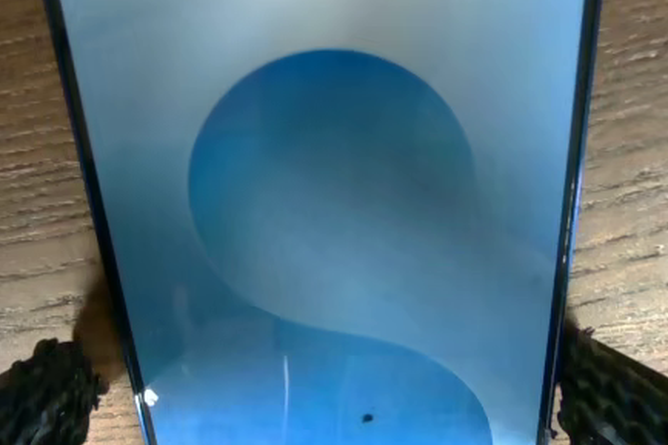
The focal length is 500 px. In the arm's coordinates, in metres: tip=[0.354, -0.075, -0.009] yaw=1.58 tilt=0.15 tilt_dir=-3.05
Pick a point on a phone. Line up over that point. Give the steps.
Phone: pixel (327, 60)
Going straight down, the gripper lands at: (325, 367)
Gap right in the image ≈ 0.000 m
Gap up in the image ≈ 0.057 m
Image right, in the arm's axes = (cos(yaw), sin(yaw)) = (cos(1.58), sin(1.58)) = (-0.009, 1.000)
Image up, in the arm's axes = (-sin(yaw), cos(yaw)) = (-1.000, -0.009)
Move = gap right · image right + gap up · image up = 0.000 · (-0.009, 1.000) + 0.057 · (-1.000, -0.009) = (-0.057, -0.001) m
Goal = tip + move = (0.354, -0.075) + (-0.057, -0.001) = (0.297, -0.076) m
Distance to move = √((-0.057)² + (-0.001)²) = 0.057 m
Lined up to begin with (within 0.02 m)? 0.057 ≥ 0.02, so no
